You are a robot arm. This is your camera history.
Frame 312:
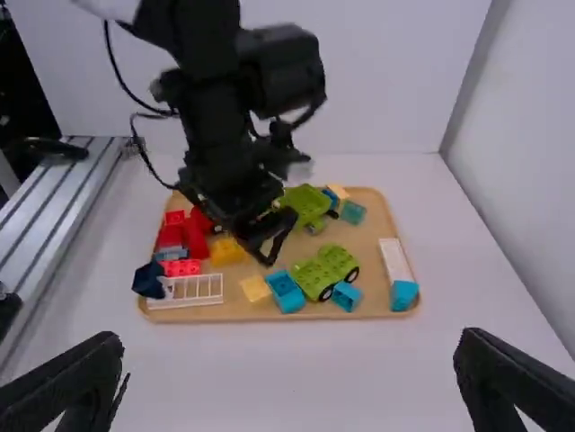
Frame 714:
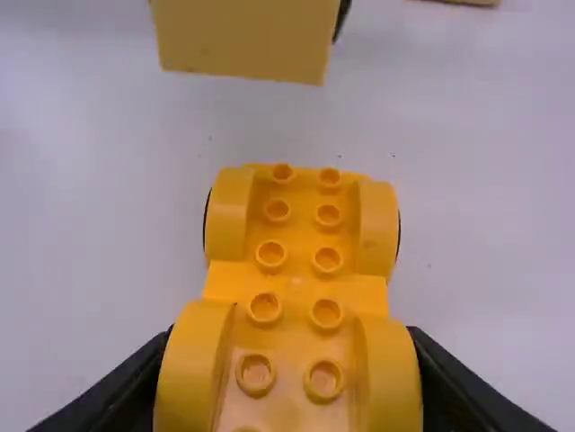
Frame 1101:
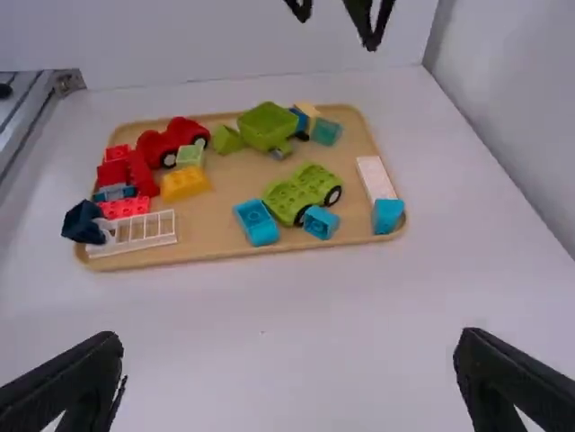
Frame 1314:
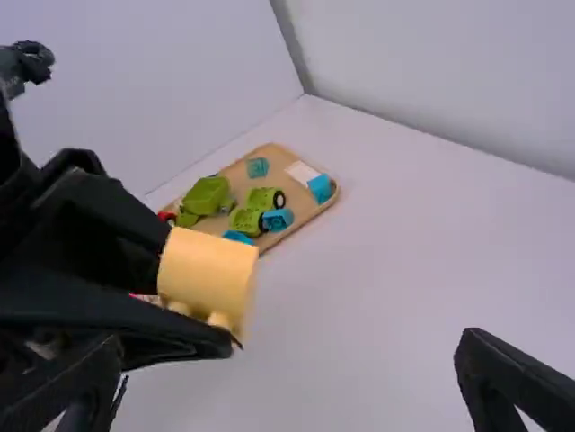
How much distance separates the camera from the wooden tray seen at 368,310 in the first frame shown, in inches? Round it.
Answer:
18
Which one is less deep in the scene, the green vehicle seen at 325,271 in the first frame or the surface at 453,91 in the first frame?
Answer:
green vehicle seen at 325,271 in the first frame
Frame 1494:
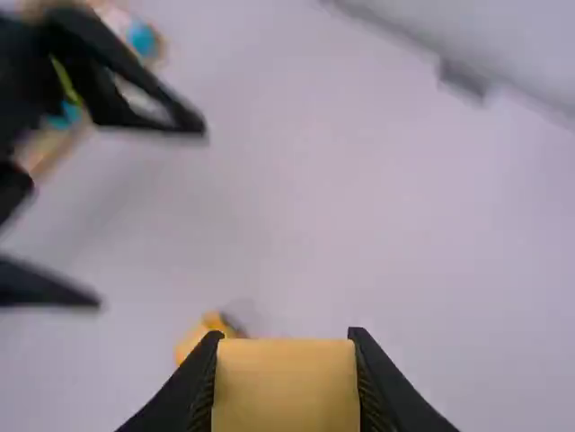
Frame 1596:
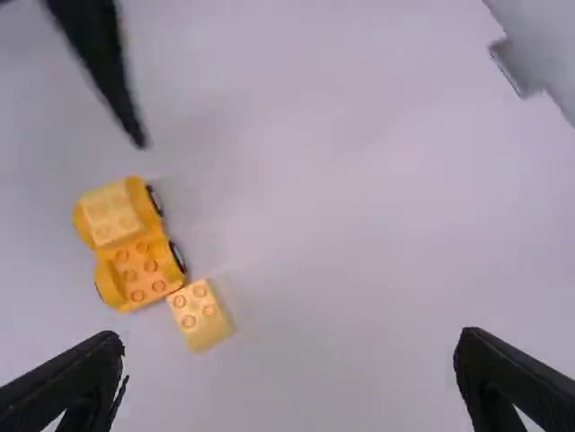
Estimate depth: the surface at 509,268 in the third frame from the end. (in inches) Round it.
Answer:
13
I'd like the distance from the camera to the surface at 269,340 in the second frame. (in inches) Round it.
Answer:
3
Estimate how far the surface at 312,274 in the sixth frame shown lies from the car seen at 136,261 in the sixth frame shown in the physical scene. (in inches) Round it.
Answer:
5
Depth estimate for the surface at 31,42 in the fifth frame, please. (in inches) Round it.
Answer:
6
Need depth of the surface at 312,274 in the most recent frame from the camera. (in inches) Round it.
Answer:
11
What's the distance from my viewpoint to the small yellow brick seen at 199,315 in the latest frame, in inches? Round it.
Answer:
10
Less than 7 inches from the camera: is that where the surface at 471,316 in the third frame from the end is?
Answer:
Nope.
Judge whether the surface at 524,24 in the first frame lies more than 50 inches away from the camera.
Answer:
Nope.
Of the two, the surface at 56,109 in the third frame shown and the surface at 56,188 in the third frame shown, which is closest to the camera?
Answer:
surface at 56,188 in the third frame shown
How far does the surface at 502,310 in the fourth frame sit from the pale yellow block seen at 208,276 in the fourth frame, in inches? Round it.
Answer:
12
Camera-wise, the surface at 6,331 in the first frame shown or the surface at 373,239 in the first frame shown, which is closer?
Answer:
surface at 6,331 in the first frame shown
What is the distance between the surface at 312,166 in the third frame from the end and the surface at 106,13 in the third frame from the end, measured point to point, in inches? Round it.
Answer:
18
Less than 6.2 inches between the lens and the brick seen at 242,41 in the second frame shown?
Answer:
Yep.
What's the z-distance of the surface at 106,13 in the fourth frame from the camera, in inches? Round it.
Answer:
24
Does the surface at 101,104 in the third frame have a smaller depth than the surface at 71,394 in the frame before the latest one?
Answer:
Nope.
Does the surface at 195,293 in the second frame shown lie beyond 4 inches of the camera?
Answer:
Yep.
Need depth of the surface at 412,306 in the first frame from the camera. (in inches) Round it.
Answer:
19
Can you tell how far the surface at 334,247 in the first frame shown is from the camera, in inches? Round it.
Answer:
20
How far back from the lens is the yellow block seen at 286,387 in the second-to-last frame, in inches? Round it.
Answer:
3
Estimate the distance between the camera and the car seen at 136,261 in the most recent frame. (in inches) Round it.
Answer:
10
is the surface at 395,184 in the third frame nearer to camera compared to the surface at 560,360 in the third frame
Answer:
Nope.
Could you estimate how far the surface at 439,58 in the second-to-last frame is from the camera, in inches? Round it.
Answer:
16
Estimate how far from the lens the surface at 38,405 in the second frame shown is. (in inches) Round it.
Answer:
4
